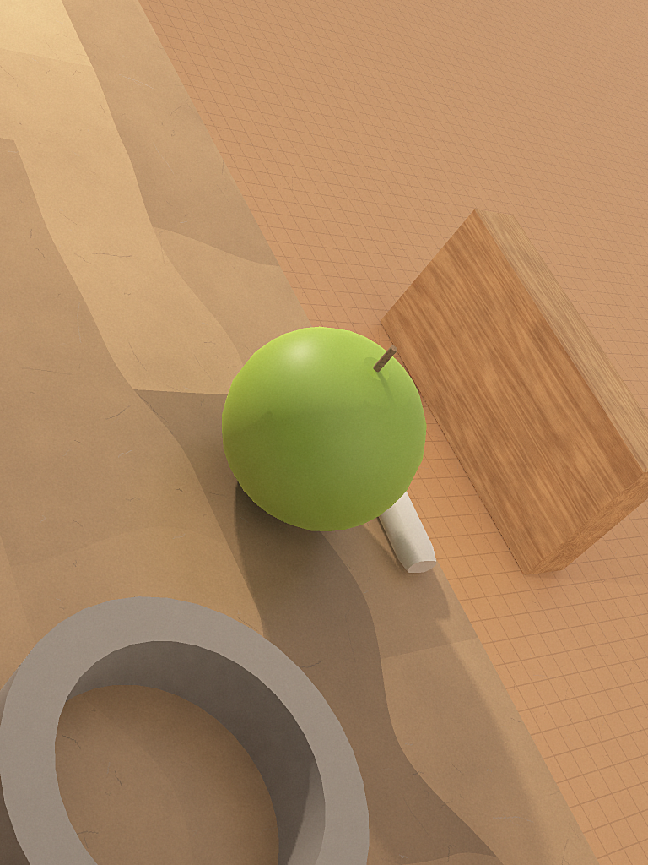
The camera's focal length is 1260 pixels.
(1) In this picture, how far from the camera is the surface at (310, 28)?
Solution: 110.0 in
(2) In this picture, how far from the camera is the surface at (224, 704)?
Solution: 14.0 in
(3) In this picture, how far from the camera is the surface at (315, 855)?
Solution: 12.6 in
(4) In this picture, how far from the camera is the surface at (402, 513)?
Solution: 17.7 in
